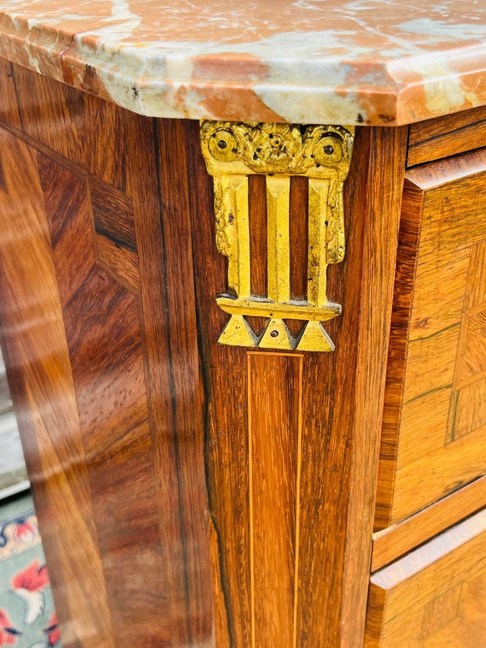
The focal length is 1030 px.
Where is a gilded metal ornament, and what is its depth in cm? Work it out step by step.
Location: (233, 224)
Opposite edges: (274, 125), (282, 349)
Size in the image = √((282 - 274)² + (349 - 125)²) = 224 px
Physical size ≈ 10.5 cm
Distance from the camera = focal length · physical size / size in the image = 1030 · 10.5 / 224 = 48.3 cm
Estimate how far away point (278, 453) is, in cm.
55.1
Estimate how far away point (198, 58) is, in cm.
45.2
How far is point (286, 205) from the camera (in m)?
0.481
